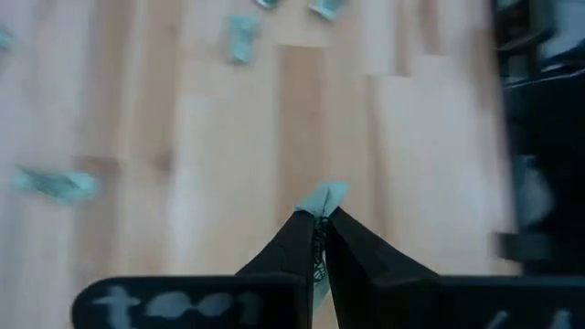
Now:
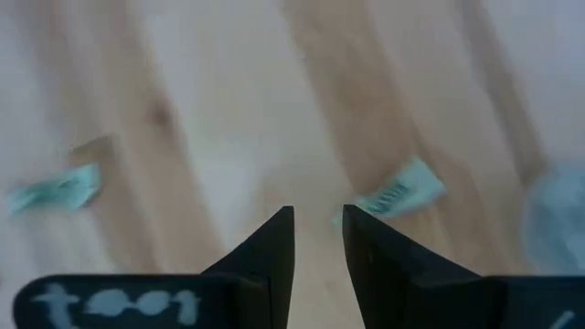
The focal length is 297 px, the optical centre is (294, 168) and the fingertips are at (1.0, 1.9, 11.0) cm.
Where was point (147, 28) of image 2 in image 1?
[184, 101]
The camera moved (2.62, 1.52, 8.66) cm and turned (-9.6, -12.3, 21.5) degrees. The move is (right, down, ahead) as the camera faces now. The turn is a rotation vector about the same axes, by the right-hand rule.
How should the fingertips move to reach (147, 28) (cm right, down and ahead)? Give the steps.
Match in image 1: (184, 101)
Lens distortion: small
Without the rotation = (184, 101) rotated by (9.6, 12.3, -21.5) degrees = (223, 87)
Shift in x = 223 − 147 = 76 px
Pixels from centre = 223 − 294 = -71 px
Depth = (focal length × move right − pixels from centre × move ahead) / shift = (297 × 2.62 − (-71) × 8.66) / 76 = (778.14 − (-614.86)) / 76 = 1393 / 76 = 18.3 cm
Right of the camera ≈ -9.2 cm
Down from the camera ≈ -8.7 cm
From the fingertips = (right, down, depth) − fingertips = (-9.2, -8.7, 18.3) − (1.0, 1.9, 11.0) = (-10.2, -10.6, 7.3) cm
If I closed now, would that point be between the fingertips? no
